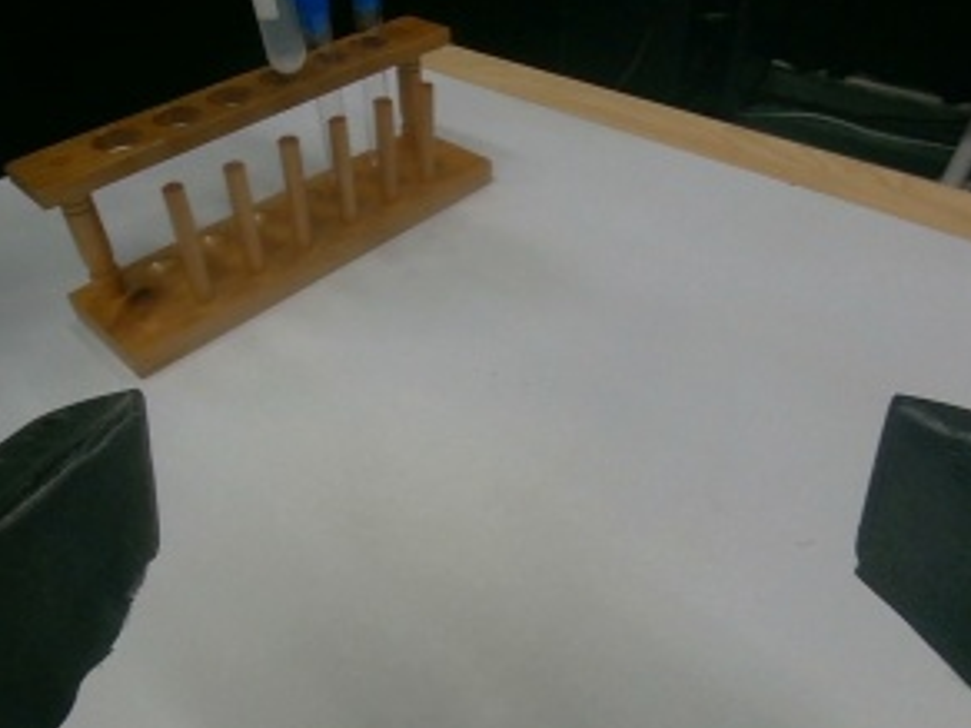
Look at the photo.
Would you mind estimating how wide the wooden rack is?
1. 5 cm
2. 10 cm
2.
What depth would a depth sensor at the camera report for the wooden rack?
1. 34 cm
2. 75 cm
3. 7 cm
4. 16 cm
1.
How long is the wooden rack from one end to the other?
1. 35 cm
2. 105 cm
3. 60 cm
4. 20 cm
4.
